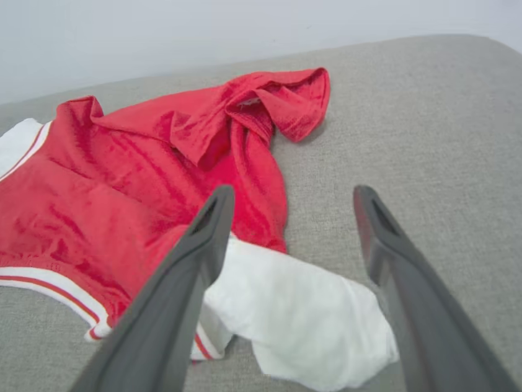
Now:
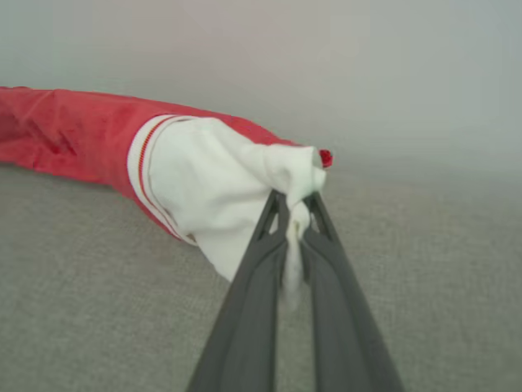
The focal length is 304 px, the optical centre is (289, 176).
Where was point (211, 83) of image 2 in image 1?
[200, 35]
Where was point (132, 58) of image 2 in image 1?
[147, 33]
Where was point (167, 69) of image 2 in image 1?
[170, 34]
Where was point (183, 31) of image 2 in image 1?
[176, 4]
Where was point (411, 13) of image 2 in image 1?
out of view
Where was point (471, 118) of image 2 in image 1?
[364, 7]
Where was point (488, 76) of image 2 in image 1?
out of view
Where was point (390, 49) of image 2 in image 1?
out of view
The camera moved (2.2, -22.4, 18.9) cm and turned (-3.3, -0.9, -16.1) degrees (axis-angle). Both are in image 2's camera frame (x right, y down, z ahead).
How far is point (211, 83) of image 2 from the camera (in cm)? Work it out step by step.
Match in image 1: (200, 35)
Lens distortion: small
Corrected for the turn = (200, 35) rotated by (3.3, 0.9, 16.1) degrees = (249, -5)
Shift in y = -5 - 83 = -88 px
Pixels from centre = -5 - 176 = -181 px
Depth = (focal length · move down - pixels from centre · move ahead) / shift = (304 · (-22.4) - (-181) · 18.9) / (-88) = (-6809.6 - (-3420.9)) / (-88) = -3388.7 / (-88) = 38.5 cm
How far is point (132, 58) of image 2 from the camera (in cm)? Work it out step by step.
Match in image 1: (147, 33)
Lens distortion: small
Corrected for the turn = (147, 33) rotated by (3.3, 0.9, 16.1) degrees = (197, -22)
Shift in y = -22 - 58 = -80 px
Pixels from centre = -22 - 176 = -198 px
Depth = (focal length · move down - pixels from centre · move ahead) / shift = (304 · (-22.4) - (-198) · 18.9) / (-80) = (-6809.6 - (-3742.2)) / (-80) = -3067.4 / (-80) = 38.3 cm
